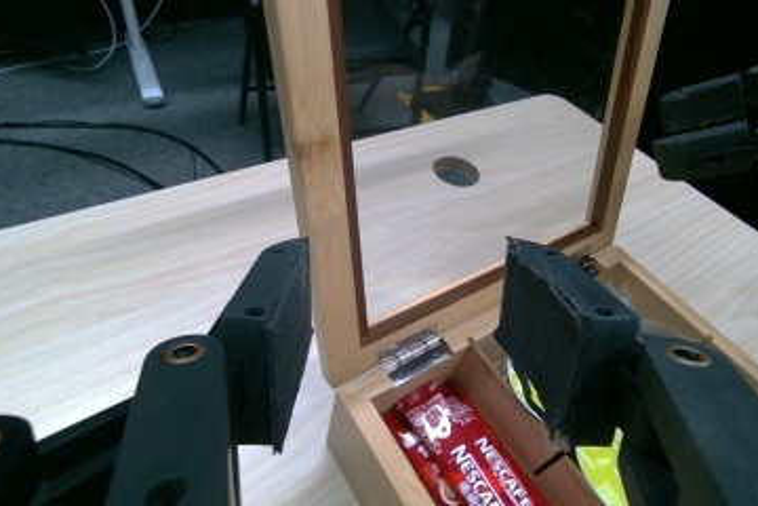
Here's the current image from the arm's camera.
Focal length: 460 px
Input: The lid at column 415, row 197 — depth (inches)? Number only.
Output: 8.5
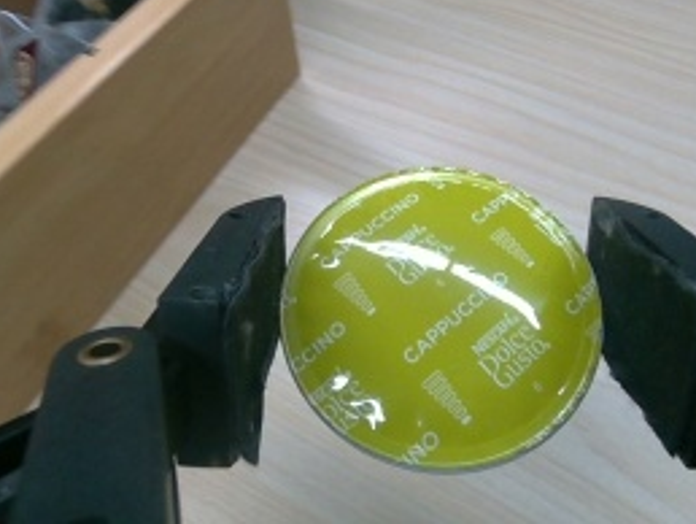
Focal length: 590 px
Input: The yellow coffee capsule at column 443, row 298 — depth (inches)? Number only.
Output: 3.4
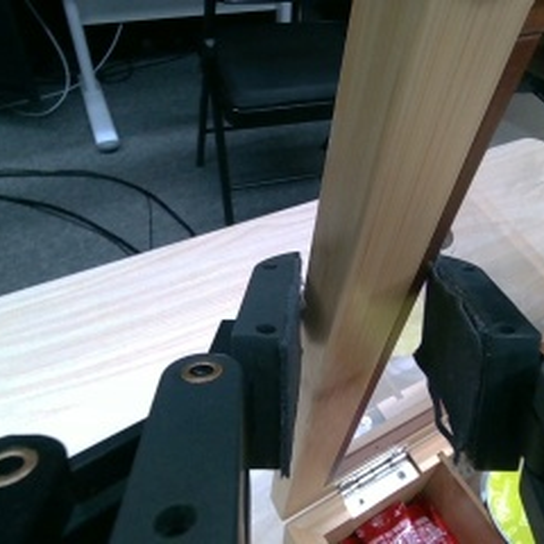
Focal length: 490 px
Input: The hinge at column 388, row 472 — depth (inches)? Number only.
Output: 9.0
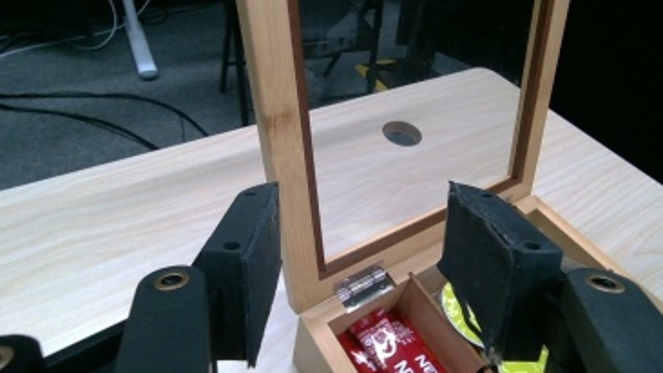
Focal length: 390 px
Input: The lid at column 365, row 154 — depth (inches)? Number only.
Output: 9.0
